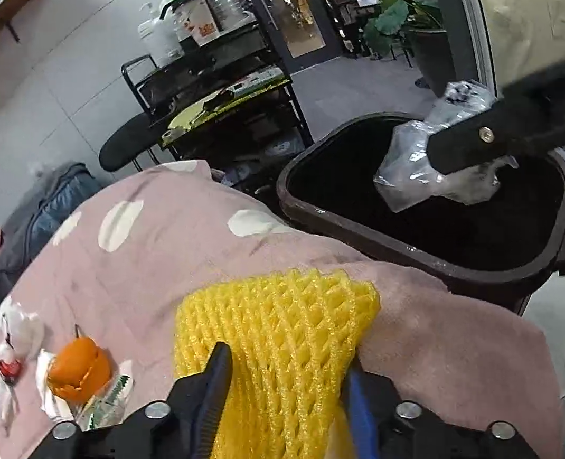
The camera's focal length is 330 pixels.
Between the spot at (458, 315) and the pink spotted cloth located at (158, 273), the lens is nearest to the spot at (458, 315).
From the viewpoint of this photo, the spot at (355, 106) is 2.40 m away.
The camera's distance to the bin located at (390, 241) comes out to 0.23 m.
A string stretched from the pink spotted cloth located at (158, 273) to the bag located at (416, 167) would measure 0.20 m.
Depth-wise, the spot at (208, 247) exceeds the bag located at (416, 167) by 0.09 m.
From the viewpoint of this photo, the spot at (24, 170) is 1.13 m away.
